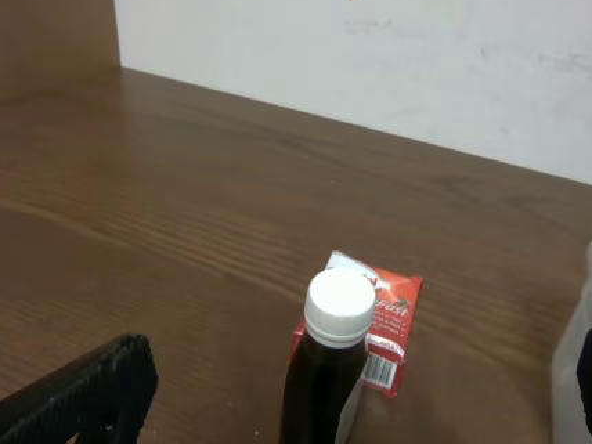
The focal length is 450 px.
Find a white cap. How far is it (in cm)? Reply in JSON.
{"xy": [339, 310], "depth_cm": 18.5}
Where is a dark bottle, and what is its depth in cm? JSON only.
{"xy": [322, 379], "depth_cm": 19.6}
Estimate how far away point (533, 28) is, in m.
0.525
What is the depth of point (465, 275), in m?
0.394
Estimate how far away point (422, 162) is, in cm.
57.5
